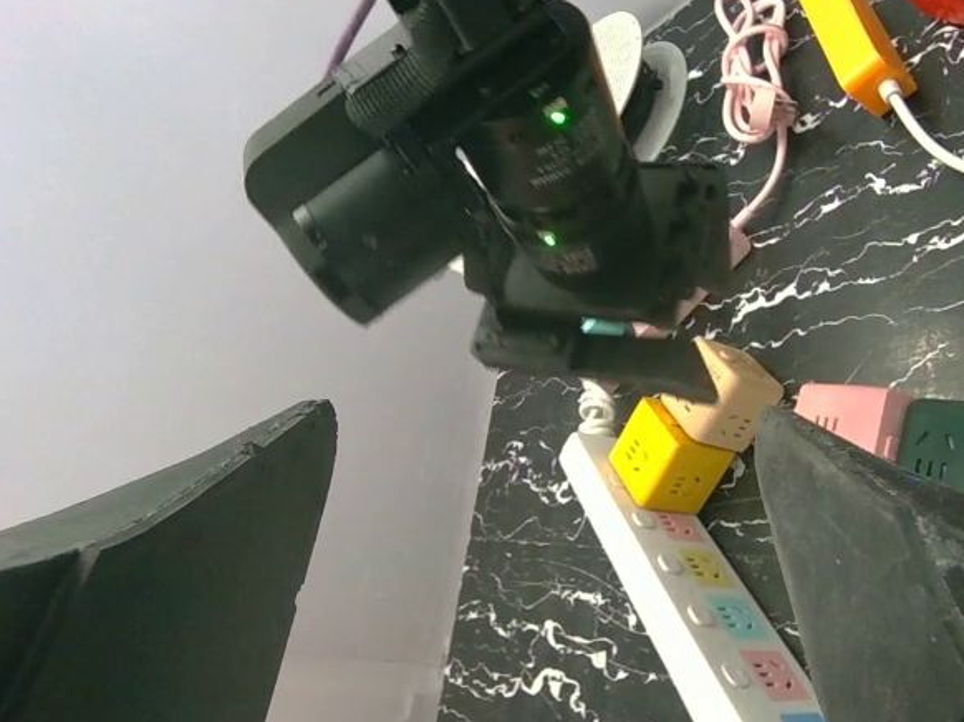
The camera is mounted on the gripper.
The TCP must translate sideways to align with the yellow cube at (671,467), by 8.5 cm right.
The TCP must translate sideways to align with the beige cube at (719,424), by 11.7 cm right.
